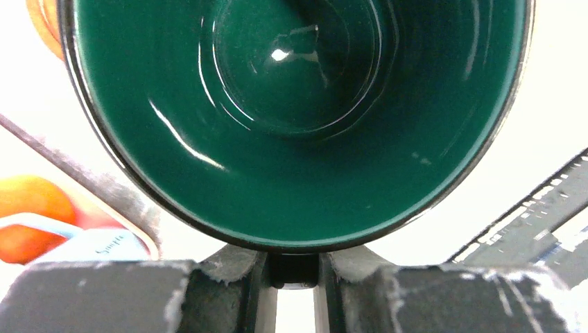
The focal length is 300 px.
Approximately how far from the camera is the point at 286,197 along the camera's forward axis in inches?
4.07

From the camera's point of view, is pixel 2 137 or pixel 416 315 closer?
pixel 416 315

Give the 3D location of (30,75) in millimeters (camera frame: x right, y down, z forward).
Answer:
(-233, -80, 257)

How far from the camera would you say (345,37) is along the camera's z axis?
0.13 metres

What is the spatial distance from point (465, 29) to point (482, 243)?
0.915 feet

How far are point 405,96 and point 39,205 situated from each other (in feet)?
1.01

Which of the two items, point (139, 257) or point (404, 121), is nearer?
point (404, 121)

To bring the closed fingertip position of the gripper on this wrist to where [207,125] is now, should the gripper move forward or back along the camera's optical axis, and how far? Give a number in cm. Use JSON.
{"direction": "back", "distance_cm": 3.0}

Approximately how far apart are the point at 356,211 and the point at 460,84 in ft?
0.17

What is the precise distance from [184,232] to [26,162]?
0.510 feet

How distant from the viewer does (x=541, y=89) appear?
26.2cm

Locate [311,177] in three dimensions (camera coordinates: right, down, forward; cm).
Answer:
(0.5, 0.4, 11.3)

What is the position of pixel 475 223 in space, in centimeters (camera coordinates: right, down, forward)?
(17.6, 5.6, 29.7)

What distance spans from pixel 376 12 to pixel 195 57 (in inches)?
3.08

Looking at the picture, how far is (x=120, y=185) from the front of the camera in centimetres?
28.4

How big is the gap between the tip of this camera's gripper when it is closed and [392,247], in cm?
19.2

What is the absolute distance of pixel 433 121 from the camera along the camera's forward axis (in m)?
0.10

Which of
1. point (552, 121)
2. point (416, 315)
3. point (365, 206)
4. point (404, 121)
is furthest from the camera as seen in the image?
point (552, 121)

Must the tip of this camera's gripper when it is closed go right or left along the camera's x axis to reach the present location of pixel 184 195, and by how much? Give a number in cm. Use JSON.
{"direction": "left", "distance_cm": 3.0}

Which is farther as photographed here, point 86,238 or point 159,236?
point 159,236

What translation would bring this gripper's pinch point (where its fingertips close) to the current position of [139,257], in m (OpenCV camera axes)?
(-0.147, 0.065, 0.129)

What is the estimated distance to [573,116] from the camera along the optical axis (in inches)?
10.60

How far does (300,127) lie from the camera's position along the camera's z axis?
0.465ft

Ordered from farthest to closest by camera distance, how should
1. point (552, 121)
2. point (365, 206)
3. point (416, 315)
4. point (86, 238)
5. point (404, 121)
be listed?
point (552, 121) > point (86, 238) > point (404, 121) > point (365, 206) > point (416, 315)

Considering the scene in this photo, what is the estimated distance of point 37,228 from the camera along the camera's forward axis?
239mm

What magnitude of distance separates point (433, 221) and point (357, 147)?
217 millimetres

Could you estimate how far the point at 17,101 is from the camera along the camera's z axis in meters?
0.26
